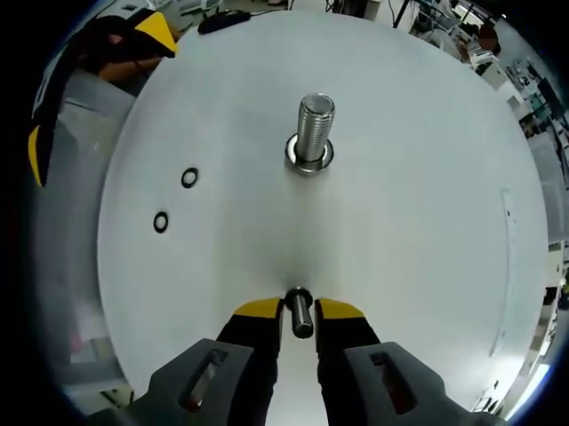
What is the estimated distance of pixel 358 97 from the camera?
16.2 centimetres

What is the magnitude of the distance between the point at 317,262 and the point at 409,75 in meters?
0.29

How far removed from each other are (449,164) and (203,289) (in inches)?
10.80

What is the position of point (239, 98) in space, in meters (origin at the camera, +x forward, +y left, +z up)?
(0.160, 0.053, 0.121)

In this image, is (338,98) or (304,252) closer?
(304,252)

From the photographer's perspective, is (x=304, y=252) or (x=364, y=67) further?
(x=364, y=67)

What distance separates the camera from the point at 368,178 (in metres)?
0.14

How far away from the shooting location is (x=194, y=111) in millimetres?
159

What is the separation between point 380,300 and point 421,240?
0.06 m

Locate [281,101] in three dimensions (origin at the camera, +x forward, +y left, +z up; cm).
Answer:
(15.9, 1.0, 11.3)

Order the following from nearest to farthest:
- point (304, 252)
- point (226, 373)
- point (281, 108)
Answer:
1. point (226, 373)
2. point (304, 252)
3. point (281, 108)

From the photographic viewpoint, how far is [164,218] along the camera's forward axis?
138 millimetres

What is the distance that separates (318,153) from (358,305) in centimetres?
11.6

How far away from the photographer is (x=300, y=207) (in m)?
0.14

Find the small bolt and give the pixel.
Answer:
(300,320)

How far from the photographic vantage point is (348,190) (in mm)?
143

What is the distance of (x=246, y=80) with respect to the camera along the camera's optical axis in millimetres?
166

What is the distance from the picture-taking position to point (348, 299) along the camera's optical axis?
128 millimetres
